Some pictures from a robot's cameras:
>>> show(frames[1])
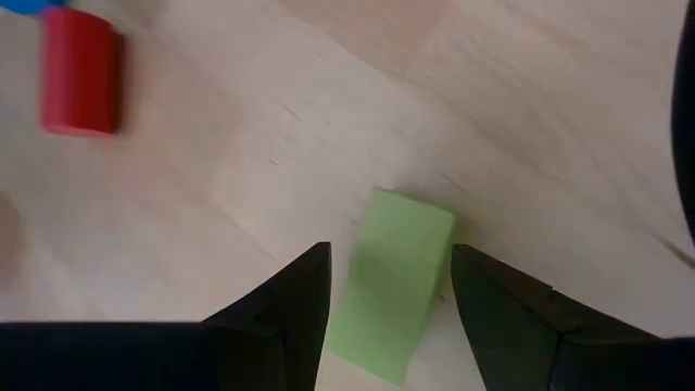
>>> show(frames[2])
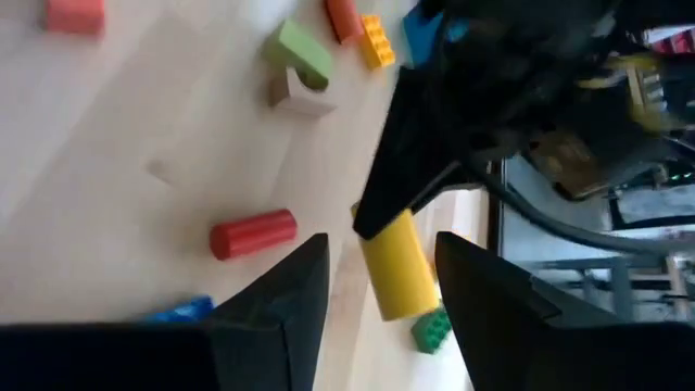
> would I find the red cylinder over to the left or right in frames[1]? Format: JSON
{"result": "left"}
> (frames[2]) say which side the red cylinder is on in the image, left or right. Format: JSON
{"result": "left"}
